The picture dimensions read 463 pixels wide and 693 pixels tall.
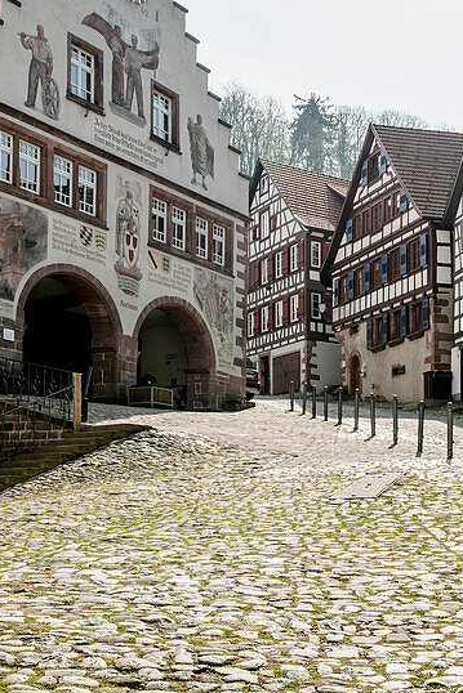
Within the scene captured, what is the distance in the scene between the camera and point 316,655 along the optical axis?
955cm

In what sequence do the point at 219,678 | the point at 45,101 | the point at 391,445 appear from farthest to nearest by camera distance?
the point at 45,101 > the point at 391,445 > the point at 219,678

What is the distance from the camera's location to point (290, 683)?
8.77 m

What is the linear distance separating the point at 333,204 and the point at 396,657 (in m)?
58.5

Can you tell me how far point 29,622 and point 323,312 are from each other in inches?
2057

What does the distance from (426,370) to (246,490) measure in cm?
3009

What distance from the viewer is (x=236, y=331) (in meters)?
42.5

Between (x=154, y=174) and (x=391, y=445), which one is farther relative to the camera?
(x=154, y=174)

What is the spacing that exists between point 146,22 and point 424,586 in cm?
2931

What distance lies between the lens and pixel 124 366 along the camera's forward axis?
36.1m

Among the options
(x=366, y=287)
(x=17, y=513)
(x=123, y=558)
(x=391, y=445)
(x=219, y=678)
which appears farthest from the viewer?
(x=366, y=287)

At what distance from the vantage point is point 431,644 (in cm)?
982

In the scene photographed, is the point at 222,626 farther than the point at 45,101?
No

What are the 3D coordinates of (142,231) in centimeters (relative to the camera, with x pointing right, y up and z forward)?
(-246, 320, 3749)

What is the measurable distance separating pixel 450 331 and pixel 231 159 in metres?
11.9

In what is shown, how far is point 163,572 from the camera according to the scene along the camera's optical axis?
13110mm

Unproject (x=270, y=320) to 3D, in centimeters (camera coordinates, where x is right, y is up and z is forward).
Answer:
(191, 131, 6697)

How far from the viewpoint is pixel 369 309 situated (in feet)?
185

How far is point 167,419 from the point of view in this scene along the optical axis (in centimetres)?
3167

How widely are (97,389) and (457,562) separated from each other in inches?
904

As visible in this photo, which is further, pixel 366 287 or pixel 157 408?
pixel 366 287

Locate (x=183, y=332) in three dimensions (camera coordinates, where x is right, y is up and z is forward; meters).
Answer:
(-1.42, 0.41, 40.65)

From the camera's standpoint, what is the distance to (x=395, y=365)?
53.2 m
